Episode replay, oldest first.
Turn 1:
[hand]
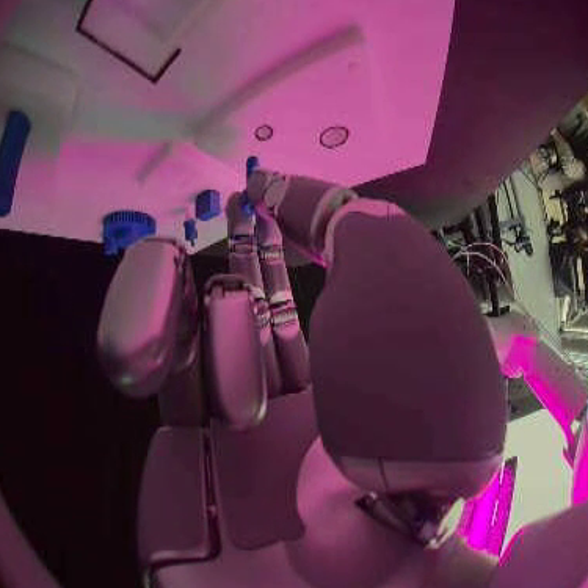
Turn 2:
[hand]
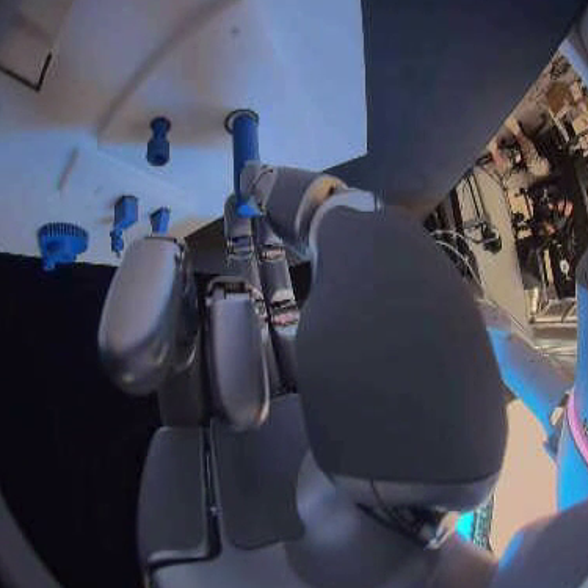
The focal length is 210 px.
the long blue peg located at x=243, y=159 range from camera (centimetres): 11
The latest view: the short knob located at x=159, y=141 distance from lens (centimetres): 9
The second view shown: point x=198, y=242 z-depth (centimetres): 31
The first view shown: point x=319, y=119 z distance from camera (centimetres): 12
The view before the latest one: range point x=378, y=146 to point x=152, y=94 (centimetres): 17
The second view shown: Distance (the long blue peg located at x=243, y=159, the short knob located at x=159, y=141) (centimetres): 5
